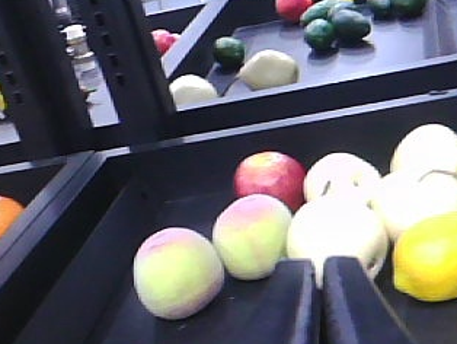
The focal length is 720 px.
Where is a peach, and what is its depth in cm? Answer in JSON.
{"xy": [249, 229], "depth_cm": 64.4}
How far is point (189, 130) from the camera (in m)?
0.935
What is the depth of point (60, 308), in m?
0.650
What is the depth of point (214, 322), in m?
0.617
